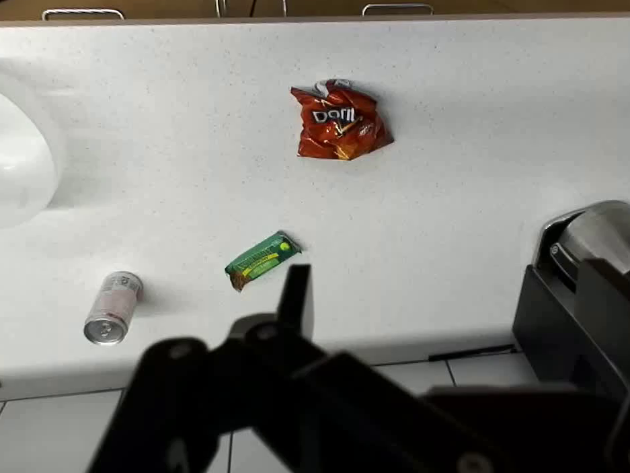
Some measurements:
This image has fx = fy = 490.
the red chip bag physical width: 10.6 centimeters
foreground pick, the green snack bar vs the red chip bag: the red chip bag
